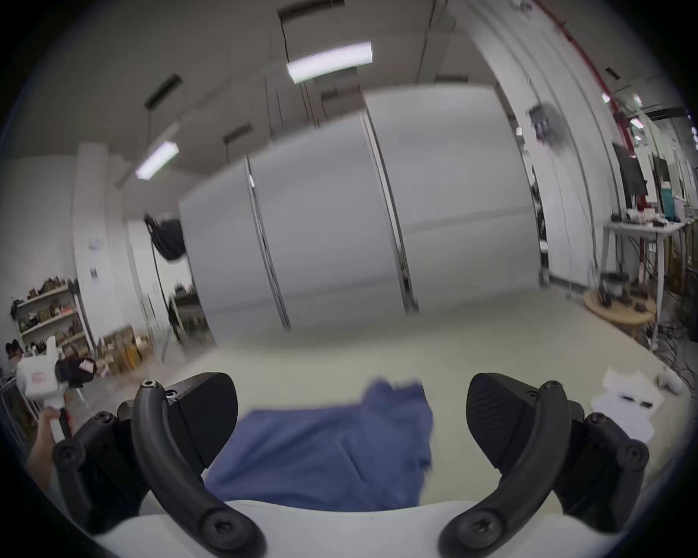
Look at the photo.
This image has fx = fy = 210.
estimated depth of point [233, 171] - 151 cm
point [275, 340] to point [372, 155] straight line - 139 cm
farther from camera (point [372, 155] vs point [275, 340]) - Point [372, 155]
